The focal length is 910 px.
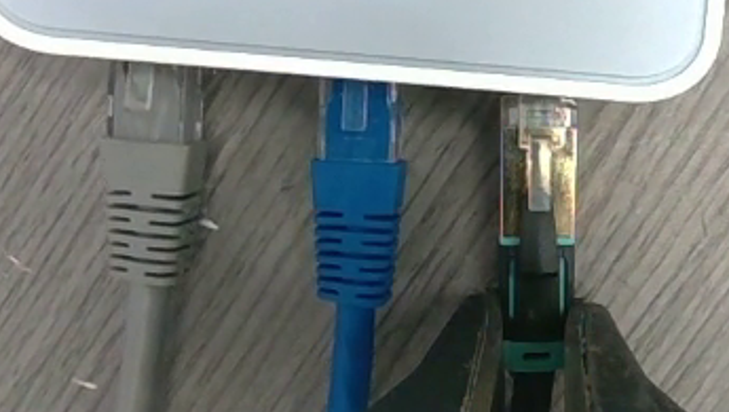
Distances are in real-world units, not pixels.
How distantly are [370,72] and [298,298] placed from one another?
4.6cm

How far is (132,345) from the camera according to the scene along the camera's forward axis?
6.15 inches

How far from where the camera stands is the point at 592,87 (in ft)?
0.404

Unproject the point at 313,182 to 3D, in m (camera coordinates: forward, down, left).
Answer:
(0.141, -0.003, 0.007)

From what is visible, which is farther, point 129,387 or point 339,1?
point 129,387

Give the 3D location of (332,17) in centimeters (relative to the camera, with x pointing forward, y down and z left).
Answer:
(12.7, -2.5, 0.4)

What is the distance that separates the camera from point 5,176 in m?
0.161

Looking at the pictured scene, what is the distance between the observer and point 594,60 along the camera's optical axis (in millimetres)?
122

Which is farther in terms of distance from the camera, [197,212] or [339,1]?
[197,212]

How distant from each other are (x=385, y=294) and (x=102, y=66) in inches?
2.30

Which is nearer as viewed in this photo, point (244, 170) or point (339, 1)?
point (339, 1)

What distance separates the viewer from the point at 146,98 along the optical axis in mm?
147

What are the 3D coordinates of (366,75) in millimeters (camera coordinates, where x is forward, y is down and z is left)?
(128, -18, -1)

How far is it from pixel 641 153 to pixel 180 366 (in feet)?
0.277

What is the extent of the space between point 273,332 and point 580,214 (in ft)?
0.179

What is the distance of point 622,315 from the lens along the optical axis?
14.7 centimetres

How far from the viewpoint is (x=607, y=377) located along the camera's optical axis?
10.2 centimetres

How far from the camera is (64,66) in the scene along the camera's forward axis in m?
0.157

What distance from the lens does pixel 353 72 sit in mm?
128

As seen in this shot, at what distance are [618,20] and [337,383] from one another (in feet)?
0.231
